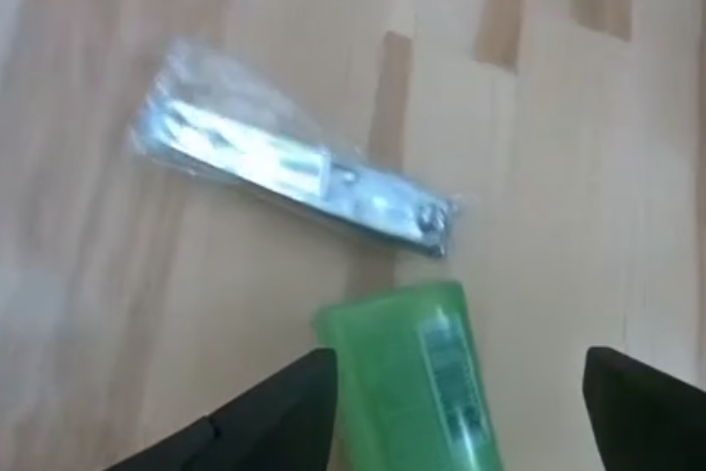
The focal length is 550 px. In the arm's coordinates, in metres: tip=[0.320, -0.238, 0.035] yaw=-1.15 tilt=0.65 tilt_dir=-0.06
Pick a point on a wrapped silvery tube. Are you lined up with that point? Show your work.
Wrapped silvery tube: pixel (298, 153)
Where the gripper would land if lowered straight down: (436, 373)
Error right in the picture ≈ -0.033 m
Error up in the picture ≈ 0.055 m
Picture right, in the arm's axes = (cos(yaw), sin(yaw)) = (cos(-1.15), sin(-1.15)) = (0.408, -0.913)
Picture up, in the arm's axes = (-sin(yaw), cos(yaw)) = (0.913, 0.408)
Move = error right · picture right + error up · picture up = -0.033 · (0.408, -0.913) + 0.055 · (0.913, 0.408) = (0.037, 0.053) m
New position = tip + move = (0.320, -0.238) + (0.037, 0.053) = (0.357, -0.185) m
Length of the move = √(0.037² + 0.053²) = 0.065 m
Lined up (within 0.02 m)? 0.065 ≥ 0.02, so no
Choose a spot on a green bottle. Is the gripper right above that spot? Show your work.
Green bottle: pixel (424, 412)
Where the gripper would land if lowered straight down: (436, 373)
Error right in the picture ≈ -0.004 m
Error up in the picture ≈ -0.008 m
Picture right, in the arm's axes = (cos(yaw), sin(yaw)) = (cos(-1.15), sin(-1.15)) = (0.408, -0.913)
Picture up, in the arm's axes = (-sin(yaw), cos(yaw)) = (0.913, 0.408)
Move = error right · picture right + error up · picture up = -0.004 · (0.408, -0.913) + (-0.008) · (0.913, 0.408) = (-0.009, 0.000) m
New position = tip + move = (0.320, -0.238) + (-0.009, 0.000) = (0.311, -0.238) m
Length of the move = √((-0.009)² + 0.000²) = 0.009 m
Lined up (within 0.02 m)? 0.009 < 0.02, so yes
